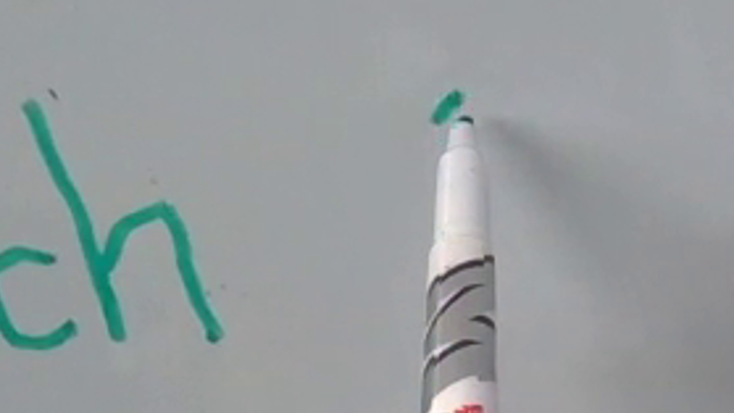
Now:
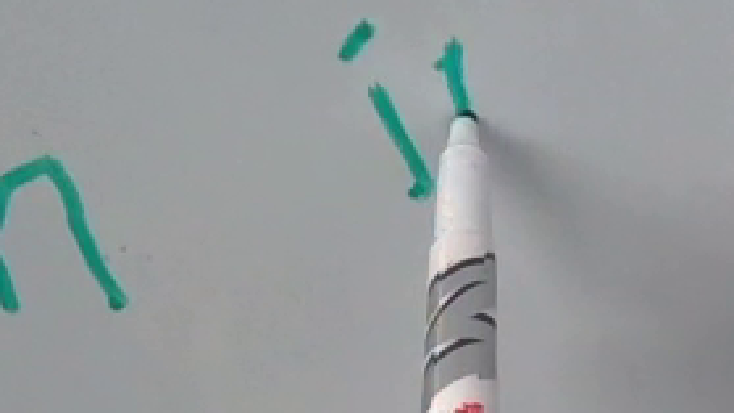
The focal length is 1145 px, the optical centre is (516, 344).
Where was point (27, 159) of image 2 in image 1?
[145, 204]
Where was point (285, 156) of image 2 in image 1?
[377, 207]
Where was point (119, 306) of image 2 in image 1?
[215, 339]
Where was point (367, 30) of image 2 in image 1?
[457, 98]
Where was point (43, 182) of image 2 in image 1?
[157, 225]
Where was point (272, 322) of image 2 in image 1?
[353, 356]
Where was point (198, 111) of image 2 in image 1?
[302, 165]
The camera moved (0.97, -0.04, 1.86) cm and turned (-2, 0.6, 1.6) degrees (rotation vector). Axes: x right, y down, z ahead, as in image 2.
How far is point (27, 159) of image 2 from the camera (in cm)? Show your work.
Same point in image 1: (145, 204)
Lens distortion: small
With the camera's turn undone = (145, 204) rotated by (2, -0.6, -1.6) degrees = (126, 173)
Parallax in x = 126 - 27 = 99 px
Pixels from centre = 126 - 516 = -390 px
Depth = (focal length * move right - pixels from centre * move ahead) / parallax = (1145 * 0.97 - (-390) * 1.86) / 99 = (1110.65 - (-725.4)) / 99 = 1836.05 / 99 = 18.5 cm
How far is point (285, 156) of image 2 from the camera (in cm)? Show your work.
Same point in image 1: (377, 207)
Lens distortion: small
With the camera's turn undone = (377, 207) rotated by (2, -0.6, -1.6) degrees = (360, 170)
Parallax in x = 360 - 285 = 75 px
Pixels from centre = 360 - 516 = -156 px
Depth = (focal length * move right - pixels from centre * move ahead) / parallax = (1145 * 0.97 - (-156) * 1.86) / 75 = (1110.65 - (-290.16)) / 75 = 1400.81 / 75 = 18.7 cm
